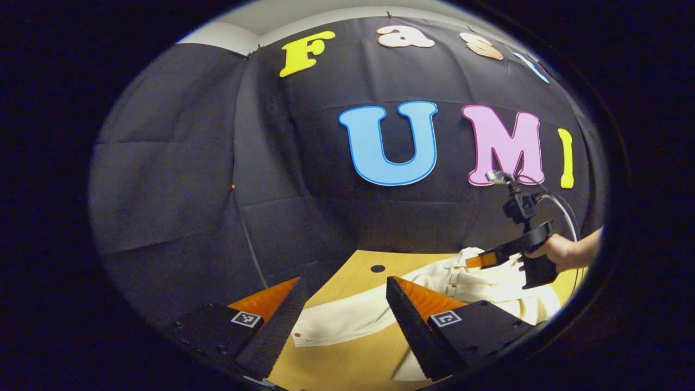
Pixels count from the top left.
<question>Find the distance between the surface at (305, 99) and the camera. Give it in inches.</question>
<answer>Somewhere near 22.6 in.</answer>
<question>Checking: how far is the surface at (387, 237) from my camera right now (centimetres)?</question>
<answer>Roughly 67.3 cm from the viewpoint.</answer>
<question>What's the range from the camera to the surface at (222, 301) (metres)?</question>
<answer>I'd estimate 0.475 m.</answer>
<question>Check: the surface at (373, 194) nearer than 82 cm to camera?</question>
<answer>yes</answer>
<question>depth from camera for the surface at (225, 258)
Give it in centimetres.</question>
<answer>It's 54.3 cm away.</answer>
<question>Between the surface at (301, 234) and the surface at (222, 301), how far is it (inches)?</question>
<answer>Roughly 21.2 in.</answer>
